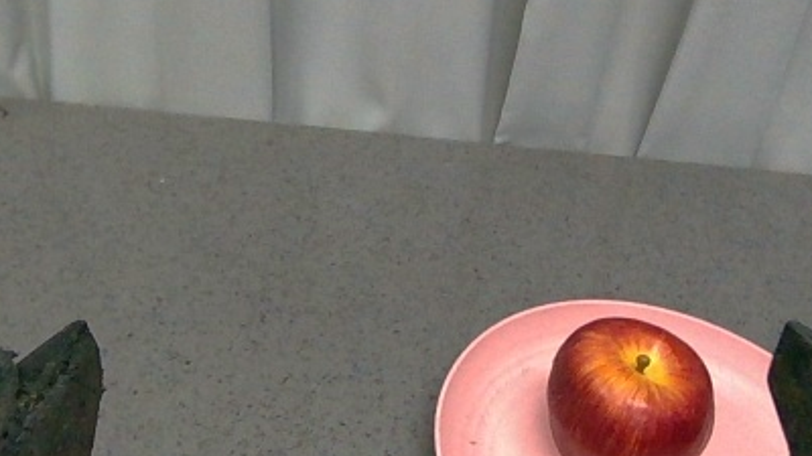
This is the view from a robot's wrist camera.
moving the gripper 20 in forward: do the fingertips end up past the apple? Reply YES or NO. YES
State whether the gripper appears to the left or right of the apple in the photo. Left
